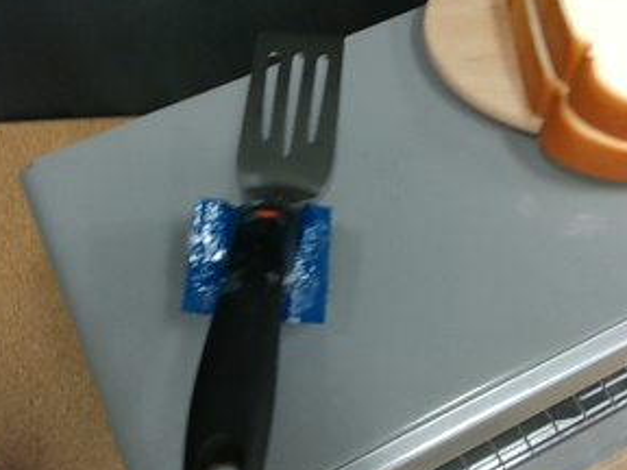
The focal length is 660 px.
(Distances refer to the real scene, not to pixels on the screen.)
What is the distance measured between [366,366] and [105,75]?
39.2 cm

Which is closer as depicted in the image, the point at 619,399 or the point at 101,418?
the point at 619,399

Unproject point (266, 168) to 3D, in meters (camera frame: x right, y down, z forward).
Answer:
(-0.020, -0.029, 0.289)

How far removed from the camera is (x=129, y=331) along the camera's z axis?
270mm

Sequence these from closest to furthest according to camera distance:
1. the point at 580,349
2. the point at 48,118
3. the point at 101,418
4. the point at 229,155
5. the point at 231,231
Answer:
the point at 231,231, the point at 580,349, the point at 229,155, the point at 101,418, the point at 48,118

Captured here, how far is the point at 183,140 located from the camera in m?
0.302

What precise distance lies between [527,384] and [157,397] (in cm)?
14.4

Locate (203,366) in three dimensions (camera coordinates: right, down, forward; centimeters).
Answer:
(-3.3, 4.0, 20.3)

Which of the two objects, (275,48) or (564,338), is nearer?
(564,338)

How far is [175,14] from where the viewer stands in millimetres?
501

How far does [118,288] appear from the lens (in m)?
0.277

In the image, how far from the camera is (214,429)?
191 millimetres

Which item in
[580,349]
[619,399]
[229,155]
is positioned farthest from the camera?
[619,399]

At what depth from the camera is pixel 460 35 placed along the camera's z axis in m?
0.305

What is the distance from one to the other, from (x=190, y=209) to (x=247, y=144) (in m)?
0.038

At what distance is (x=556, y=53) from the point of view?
26.4 centimetres

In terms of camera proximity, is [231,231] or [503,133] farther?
[503,133]

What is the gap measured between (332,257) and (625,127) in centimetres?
12.4

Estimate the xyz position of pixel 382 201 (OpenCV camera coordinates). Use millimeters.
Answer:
(30, -15, 288)

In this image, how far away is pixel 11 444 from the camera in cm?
49.2

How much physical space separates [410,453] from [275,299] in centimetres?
8.6

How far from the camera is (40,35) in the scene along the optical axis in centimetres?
50.8

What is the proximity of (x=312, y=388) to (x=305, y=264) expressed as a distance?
5.8cm
